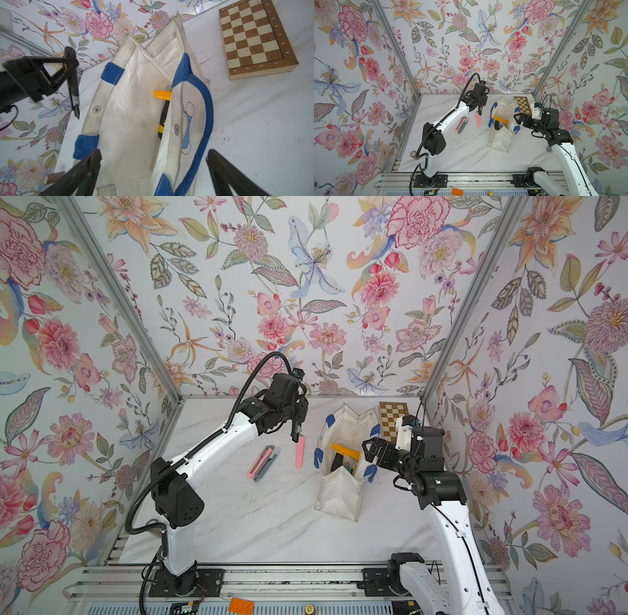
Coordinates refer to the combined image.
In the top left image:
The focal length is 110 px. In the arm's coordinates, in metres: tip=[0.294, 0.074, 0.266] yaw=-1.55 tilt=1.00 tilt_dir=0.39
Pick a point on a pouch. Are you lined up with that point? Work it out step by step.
Pouch: pixel (132, 102)
Spot straight below the gripper: (173, 154)
Gap right in the picture: about -0.129 m
Gap up in the picture: about 0.109 m
Picture right, in the arm's axes = (cos(yaw), sin(yaw)) = (cos(-1.55), sin(-1.55)) = (0.021, -1.000)
Picture up, in the arm's axes = (-sin(yaw), cos(yaw)) = (1.000, 0.021)
Move = gap right * picture right + gap up * picture up = -0.129 * (0.021, -1.000) + 0.109 * (1.000, 0.021) = (0.106, 0.131) m
Goal = tip + move = (0.294, 0.074) + (0.106, 0.131) = (0.400, 0.205) m
Distance to move = sqrt(0.106^2 + 0.131^2) = 0.169 m
Lined up (within 0.02 m)? 0.169 >= 0.02, so no
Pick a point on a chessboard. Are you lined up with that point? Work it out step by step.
Chessboard: pixel (255, 37)
Spot straight below the gripper: (173, 154)
Gap right in the picture: about 0.186 m
Gap up in the picture: about 0.257 m
Picture right, in the arm's axes = (cos(yaw), sin(yaw)) = (cos(-1.55), sin(-1.55)) = (0.021, -1.000)
Picture up, in the arm's axes = (-sin(yaw), cos(yaw)) = (1.000, 0.021)
Move = gap right * picture right + gap up * picture up = 0.186 * (0.021, -1.000) + 0.257 * (1.000, 0.021) = (0.261, -0.181) m
Goal = tip + move = (0.294, 0.074) + (0.261, -0.181) = (0.555, -0.107) m
Distance to move = sqrt(0.261^2 + (-0.181)^2) = 0.318 m
Lined up (within 0.02 m)? 0.318 >= 0.02, so no
